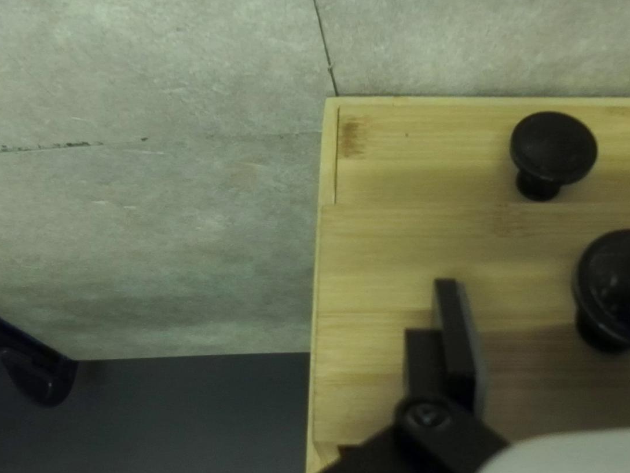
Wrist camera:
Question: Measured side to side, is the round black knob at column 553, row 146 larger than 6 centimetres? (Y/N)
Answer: N

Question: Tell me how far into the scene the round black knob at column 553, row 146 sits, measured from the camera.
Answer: 21.9 centimetres

